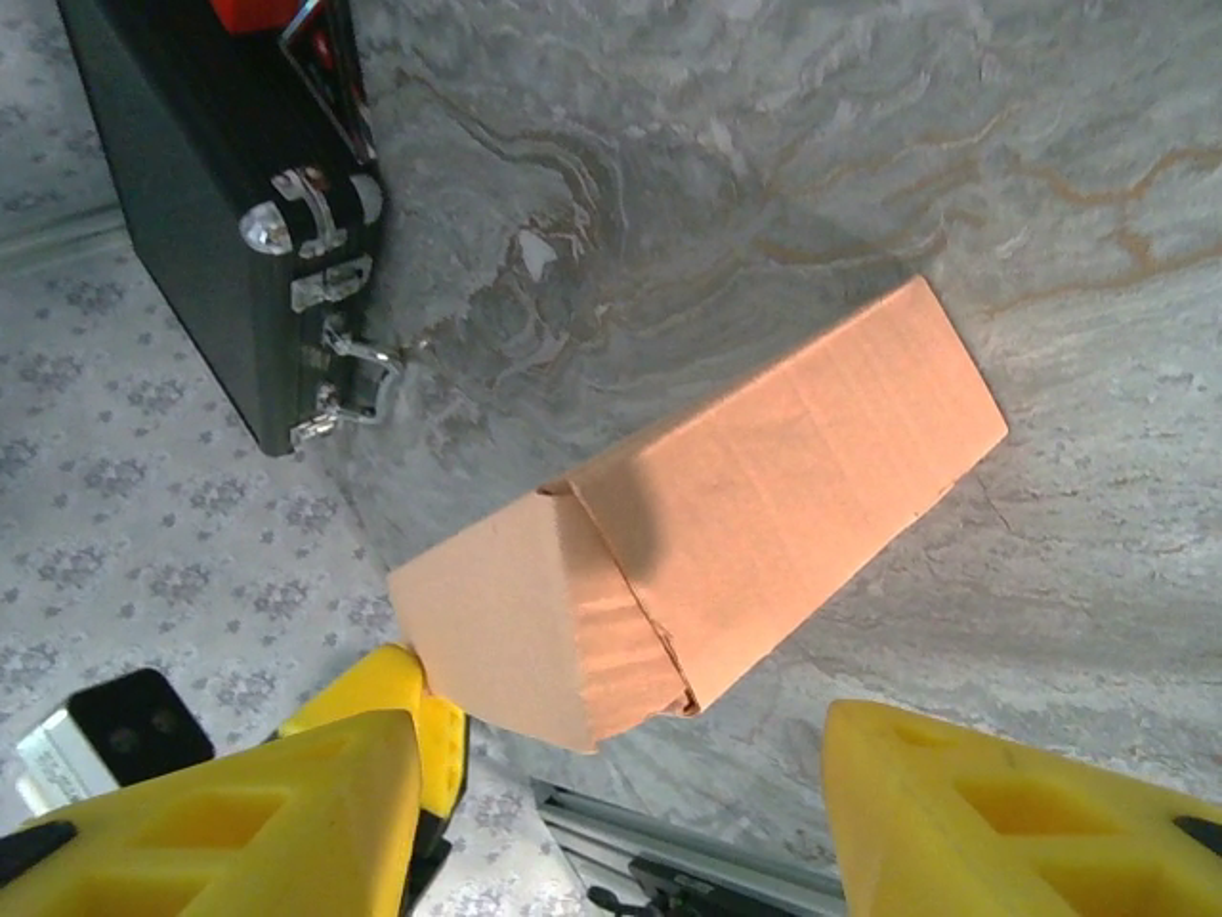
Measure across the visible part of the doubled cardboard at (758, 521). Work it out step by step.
Physical span ≈ 15.6 cm
Endpoints: (445, 695), (987, 394)
Span in pixels = √((987 − 445)² + (695 − 394)²) = 620 px
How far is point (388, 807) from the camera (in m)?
0.083
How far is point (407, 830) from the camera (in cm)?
9.1
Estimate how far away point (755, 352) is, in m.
0.214
